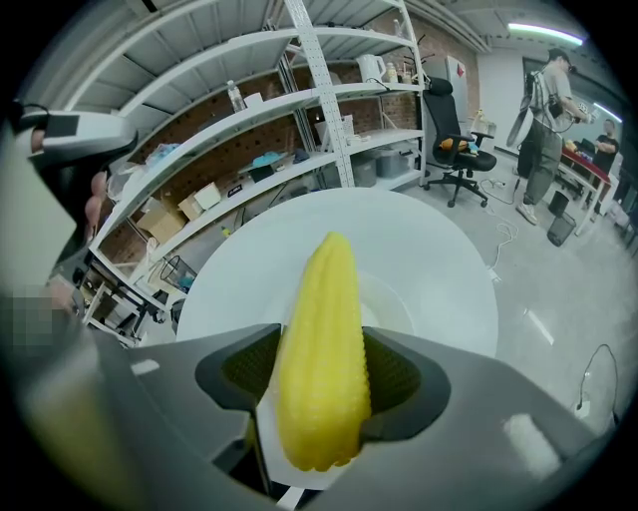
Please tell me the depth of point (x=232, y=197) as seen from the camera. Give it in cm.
It's about 82.8 cm away.

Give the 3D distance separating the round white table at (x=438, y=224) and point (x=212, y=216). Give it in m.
They're about 1.042 m apart.

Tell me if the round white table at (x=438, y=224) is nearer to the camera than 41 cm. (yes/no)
Yes.

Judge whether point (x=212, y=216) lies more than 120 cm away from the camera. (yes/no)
No.

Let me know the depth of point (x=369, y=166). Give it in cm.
It's 108.6 cm away.

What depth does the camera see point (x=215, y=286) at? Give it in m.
I'd say 0.244 m.

